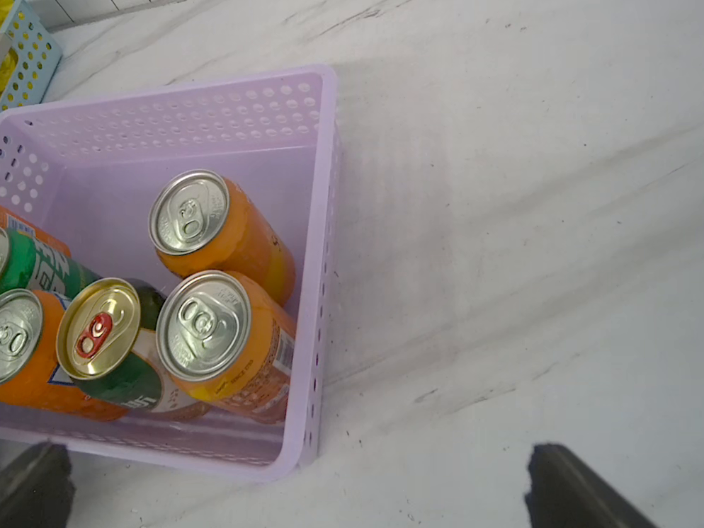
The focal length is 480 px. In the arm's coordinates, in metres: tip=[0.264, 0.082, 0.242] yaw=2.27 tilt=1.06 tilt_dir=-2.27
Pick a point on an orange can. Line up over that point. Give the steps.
Orange can: pixel (224, 329)
Spot straight below the gripper: (416, 508)
Error right in the image ≈ -0.076 m
Error up in the image ≈ 0.070 m
Image right, in the arm's axes = (cos(yaw), sin(yaw)) = (cos(2.27), sin(2.27)) = (-0.644, 0.765)
Image up, in the arm's axes = (-sin(yaw), cos(yaw)) = (-0.765, -0.644)
Move = error right × image right + error up × image up = -0.076 × (-0.644, 0.765) + 0.070 × (-0.765, -0.644) = (-0.005, -0.103) m
Goal = tip + move = (0.264, 0.082) + (-0.005, -0.103) = (0.259, -0.021) m
Length of the move = √((-0.005)² + (-0.103)²) = 0.103 m
Lined up to begin with (within 0.02 m)? 0.103 ≥ 0.02, so no
